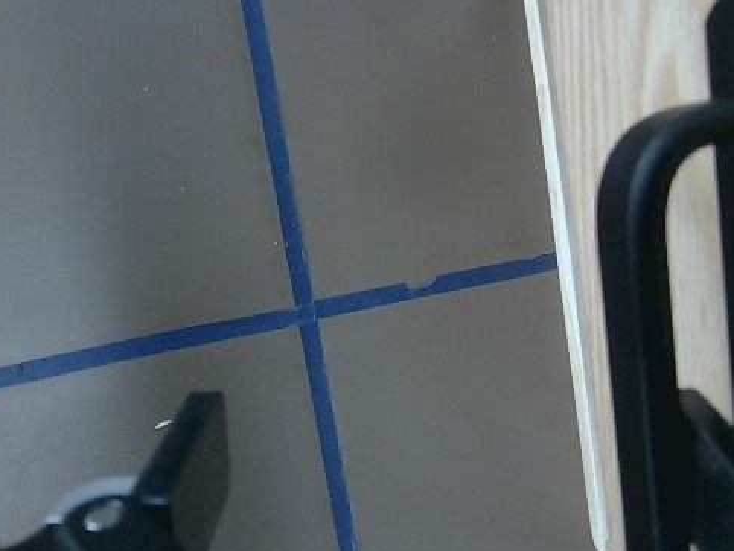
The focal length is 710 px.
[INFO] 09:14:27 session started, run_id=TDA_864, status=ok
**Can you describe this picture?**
A grey-brown surface is divided by crossing blue strips, with a pale wooden edge and a curved black bar on the right and blurry dark gripper parts at the bottom.

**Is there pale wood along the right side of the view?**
Yes, there is.

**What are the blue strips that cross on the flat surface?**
They look like strips of blue tape.

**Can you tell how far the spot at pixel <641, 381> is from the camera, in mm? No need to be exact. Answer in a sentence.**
I'd say 126 millimeters.

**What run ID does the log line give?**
The run ID is TDA_864.

